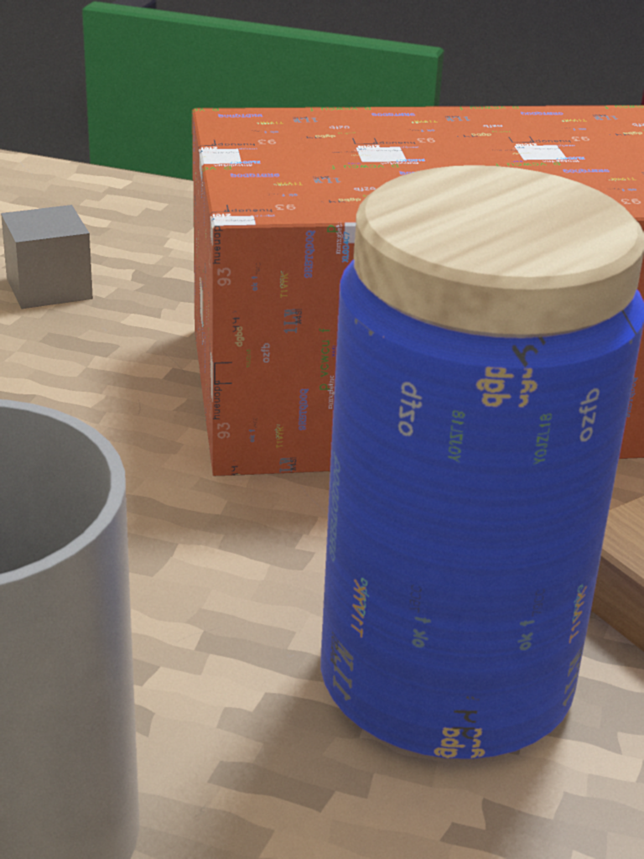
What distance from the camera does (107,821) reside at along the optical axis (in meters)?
0.33

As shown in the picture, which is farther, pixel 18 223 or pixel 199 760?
pixel 18 223

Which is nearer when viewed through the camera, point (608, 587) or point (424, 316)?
point (424, 316)

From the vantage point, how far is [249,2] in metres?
3.77

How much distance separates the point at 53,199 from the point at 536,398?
0.43m

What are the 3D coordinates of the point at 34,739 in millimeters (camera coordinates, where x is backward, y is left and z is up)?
(-294, 61, -65)

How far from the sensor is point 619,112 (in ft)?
1.78

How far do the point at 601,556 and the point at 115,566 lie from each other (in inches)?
7.08

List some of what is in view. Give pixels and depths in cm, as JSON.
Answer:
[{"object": "block", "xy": [47, 256], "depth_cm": 58.1}]

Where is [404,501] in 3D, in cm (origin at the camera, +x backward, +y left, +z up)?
(-33.4, -2.0, -1.7)

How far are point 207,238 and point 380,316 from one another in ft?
0.52

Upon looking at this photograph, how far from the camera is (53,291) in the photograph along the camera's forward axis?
59.0 centimetres

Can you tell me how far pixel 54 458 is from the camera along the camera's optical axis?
1.076 ft

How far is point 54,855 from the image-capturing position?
12.40 inches

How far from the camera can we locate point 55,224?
58.9 centimetres

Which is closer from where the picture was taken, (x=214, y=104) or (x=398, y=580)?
(x=398, y=580)

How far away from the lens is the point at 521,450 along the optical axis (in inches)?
12.59

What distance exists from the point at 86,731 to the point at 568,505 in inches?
4.88
